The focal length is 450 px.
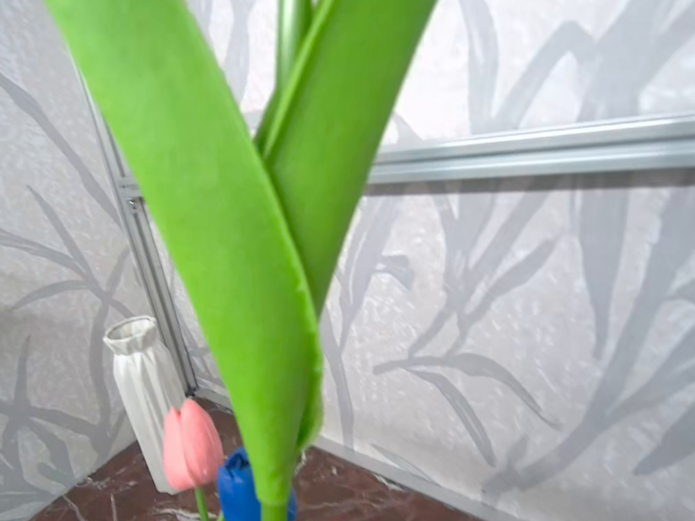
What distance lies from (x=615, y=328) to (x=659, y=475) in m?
0.141

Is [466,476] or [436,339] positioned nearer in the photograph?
[436,339]

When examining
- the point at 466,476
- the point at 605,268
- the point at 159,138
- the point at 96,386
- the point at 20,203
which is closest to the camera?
the point at 159,138

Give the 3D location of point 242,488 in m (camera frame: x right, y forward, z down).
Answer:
(-0.047, 0.190, 0.096)

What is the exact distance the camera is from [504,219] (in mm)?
459

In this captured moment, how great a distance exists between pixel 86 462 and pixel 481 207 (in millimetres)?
757

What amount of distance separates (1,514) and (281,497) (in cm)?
84.2

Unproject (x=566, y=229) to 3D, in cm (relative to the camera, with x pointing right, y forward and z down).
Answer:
(18.2, 43.5, -2.2)

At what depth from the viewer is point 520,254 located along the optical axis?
0.462 meters

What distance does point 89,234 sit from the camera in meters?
0.728

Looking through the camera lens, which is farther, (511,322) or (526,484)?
(526,484)

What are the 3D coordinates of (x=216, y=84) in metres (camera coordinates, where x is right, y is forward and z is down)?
(-0.018, 0.060, -0.021)

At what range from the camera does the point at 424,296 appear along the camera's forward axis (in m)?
0.533

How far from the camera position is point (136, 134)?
59mm

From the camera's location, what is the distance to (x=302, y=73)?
2.59 inches

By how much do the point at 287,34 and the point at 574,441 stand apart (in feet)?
1.723

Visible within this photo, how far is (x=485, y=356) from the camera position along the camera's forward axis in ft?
1.690

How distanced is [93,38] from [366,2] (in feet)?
0.119

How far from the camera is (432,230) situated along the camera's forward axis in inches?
19.77

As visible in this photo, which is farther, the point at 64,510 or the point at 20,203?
the point at 20,203

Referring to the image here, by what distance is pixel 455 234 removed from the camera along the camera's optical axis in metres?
0.490

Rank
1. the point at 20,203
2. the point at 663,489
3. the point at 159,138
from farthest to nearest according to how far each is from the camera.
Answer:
the point at 20,203, the point at 663,489, the point at 159,138

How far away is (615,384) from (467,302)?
0.472ft
